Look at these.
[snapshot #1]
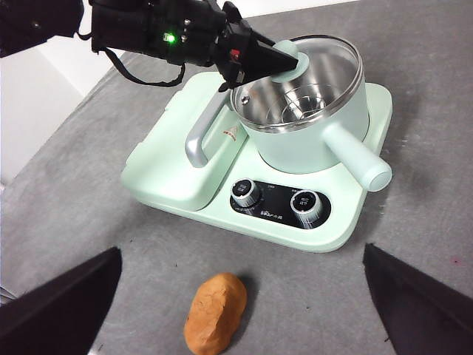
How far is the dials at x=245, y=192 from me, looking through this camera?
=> 0.414 m
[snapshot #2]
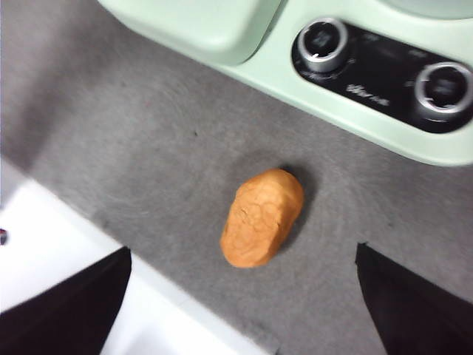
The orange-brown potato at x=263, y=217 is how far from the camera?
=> 0.266 m
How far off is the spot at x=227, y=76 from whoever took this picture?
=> 0.337 m
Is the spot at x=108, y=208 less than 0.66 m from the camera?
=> yes
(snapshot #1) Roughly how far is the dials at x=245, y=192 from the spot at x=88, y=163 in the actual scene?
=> 0.471 m
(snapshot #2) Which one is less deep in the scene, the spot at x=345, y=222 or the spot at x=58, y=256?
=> the spot at x=345, y=222
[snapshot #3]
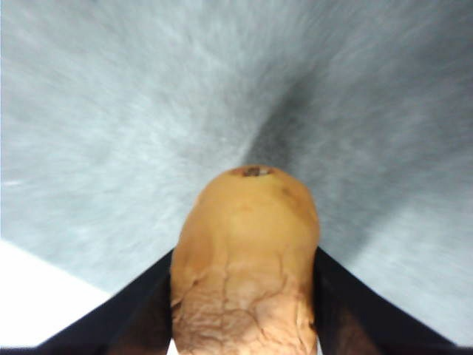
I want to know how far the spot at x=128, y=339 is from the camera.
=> 0.074 m
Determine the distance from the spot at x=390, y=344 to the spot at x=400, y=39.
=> 0.102 m
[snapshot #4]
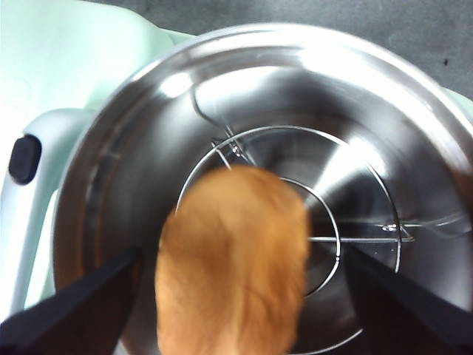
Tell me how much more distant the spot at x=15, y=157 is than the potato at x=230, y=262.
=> 0.042 m
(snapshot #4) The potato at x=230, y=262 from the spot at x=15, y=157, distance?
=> 0.114 m
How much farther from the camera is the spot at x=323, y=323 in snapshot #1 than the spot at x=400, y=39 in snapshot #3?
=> 0.242 m
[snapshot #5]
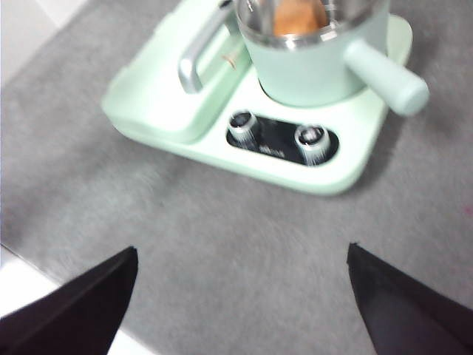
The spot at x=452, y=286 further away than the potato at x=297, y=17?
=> no
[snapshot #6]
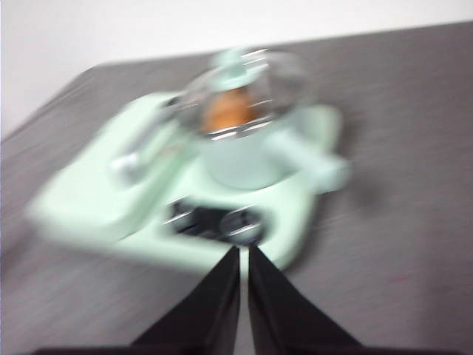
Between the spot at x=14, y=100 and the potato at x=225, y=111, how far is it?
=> 1.306 m
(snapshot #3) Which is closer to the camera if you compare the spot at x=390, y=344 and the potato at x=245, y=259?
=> the spot at x=390, y=344
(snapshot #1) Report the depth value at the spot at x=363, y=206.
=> 0.424 m
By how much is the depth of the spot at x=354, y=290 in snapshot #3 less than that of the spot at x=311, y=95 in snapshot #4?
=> 0.027 m
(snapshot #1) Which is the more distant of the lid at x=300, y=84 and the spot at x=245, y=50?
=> the lid at x=300, y=84
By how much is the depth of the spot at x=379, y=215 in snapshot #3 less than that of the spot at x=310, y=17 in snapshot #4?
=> 0.089 m
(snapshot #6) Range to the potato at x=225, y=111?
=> 0.374 m
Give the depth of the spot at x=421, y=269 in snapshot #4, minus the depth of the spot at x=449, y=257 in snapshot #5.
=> -0.174 m
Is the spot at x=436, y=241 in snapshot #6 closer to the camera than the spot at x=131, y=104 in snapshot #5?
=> yes
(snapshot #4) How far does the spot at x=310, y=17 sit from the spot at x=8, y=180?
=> 0.213 m
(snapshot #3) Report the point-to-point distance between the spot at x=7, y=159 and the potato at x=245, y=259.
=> 0.150 m
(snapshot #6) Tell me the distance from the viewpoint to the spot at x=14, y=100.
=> 1.314 m
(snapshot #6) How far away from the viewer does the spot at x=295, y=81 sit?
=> 0.361 m
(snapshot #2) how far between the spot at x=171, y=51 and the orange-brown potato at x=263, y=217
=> 0.214 m
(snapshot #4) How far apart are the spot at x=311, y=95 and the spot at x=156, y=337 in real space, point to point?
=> 0.113 m
